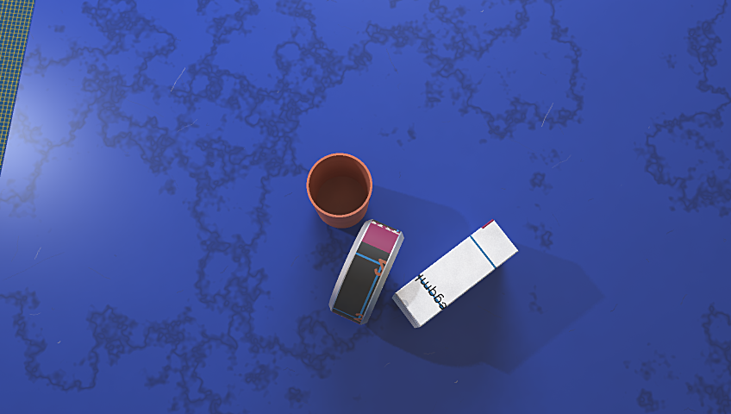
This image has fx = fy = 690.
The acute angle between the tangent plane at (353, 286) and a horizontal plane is 26°.
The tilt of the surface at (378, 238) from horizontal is 36°.
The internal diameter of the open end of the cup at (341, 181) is 5.0cm.
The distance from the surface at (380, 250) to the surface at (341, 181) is 10.9cm.
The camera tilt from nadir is 11°.
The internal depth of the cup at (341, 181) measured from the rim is 6.5cm.
